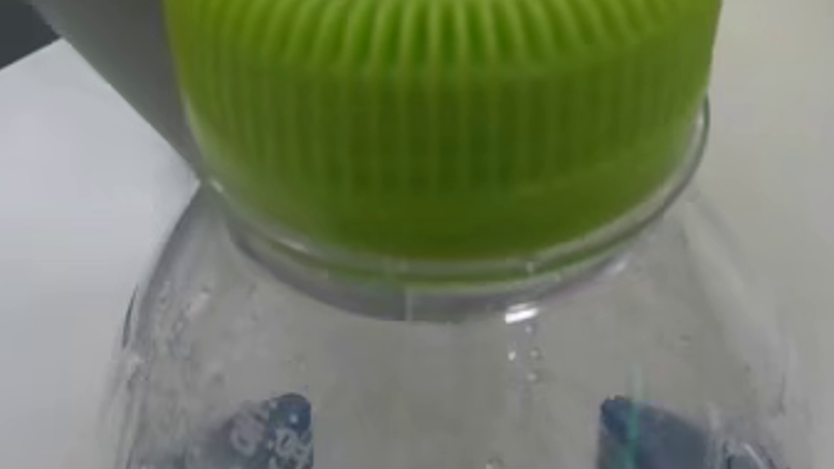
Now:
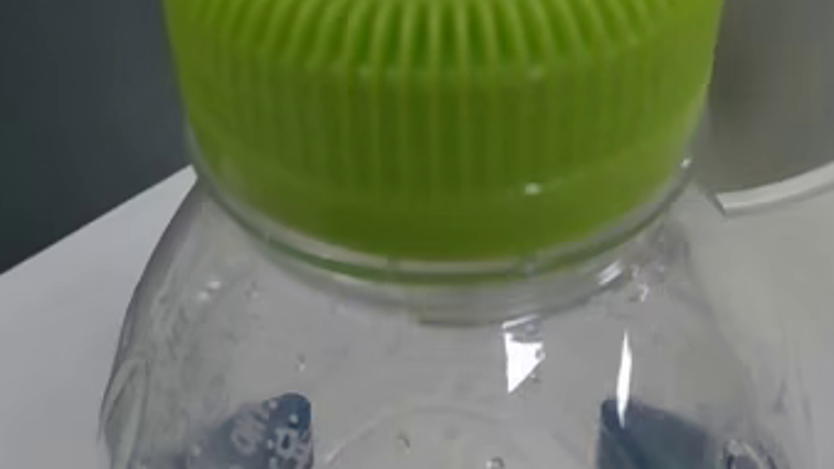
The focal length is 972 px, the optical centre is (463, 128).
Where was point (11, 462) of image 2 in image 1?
out of view
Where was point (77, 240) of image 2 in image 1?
out of view
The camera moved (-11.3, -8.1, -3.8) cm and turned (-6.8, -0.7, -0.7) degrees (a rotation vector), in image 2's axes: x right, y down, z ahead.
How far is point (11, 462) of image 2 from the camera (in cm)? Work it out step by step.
In image 1: out of view, so can't triangulate
Depth by eye: about 43.2 cm
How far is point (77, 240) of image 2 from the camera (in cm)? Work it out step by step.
In image 1: out of view, so can't triangulate
Depth by eye: about 46.3 cm
